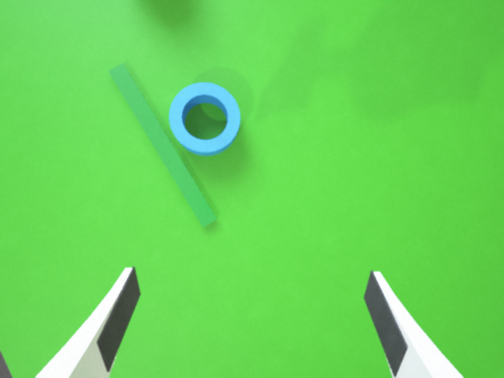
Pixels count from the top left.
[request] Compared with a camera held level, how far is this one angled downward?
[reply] ~84 deg
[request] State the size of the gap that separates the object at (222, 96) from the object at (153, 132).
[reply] ~0.2 in
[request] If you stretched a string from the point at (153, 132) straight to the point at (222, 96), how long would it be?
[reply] ~2.3 in
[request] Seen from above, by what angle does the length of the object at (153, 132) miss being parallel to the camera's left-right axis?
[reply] ~59 deg
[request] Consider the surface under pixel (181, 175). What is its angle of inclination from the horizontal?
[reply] ~1 deg
